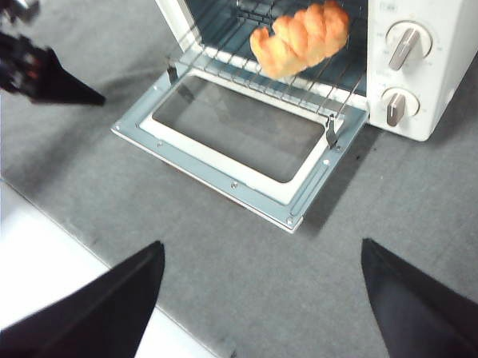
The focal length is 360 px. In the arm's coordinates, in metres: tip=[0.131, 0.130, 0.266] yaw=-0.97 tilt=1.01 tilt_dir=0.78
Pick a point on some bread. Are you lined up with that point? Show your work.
Bread: pixel (312, 36)
Where the gripper would land, going straight down: (338, 357)
Gap right in the picture ≈ 0.018 m, ignoring height (the point only appears left of the landing spot because of the viewpoint)
Gap up in the picture ≈ 0.272 m
Picture right, in the arm's axes = (cos(yaw), sin(yaw)) = (cos(-0.97), sin(-0.97)) = (0.565, -0.825)
Picture up, in the arm's axes = (-sin(yaw), cos(yaw)) = (0.825, 0.565)
Move = gap right × picture right + gap up × picture up = 0.018 × (0.565, -0.825) + 0.272 × (0.825, 0.565) = (0.235, 0.139) m
New position = tip + move = (0.131, 0.130) + (0.235, 0.139) = (0.366, 0.269) m
Distance to move = √(0.235² + 0.139²) = 0.273 m
Lined up (within 0.02 m)? 0.273 ≥ 0.02, so no
